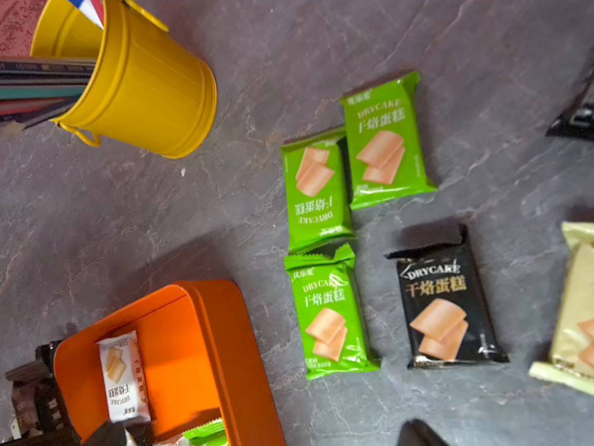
To bring the black packet at [438, 273] toward the white packet at [118, 349], should the gripper drag it leftward in the image?

yes

Of the green packet at [383, 134] or the white packet at [118, 349], which one would someone be wrong to call the one on the right in this photo?

the white packet

A shout from the camera bounces off each object. Which of the white packet at [118, 349] or the black packet at [438, 273] sends its echo back quicker?

the black packet

Would you be wrong to say the black packet at [438, 273] is in neither the centre nor the left of the picture?

no

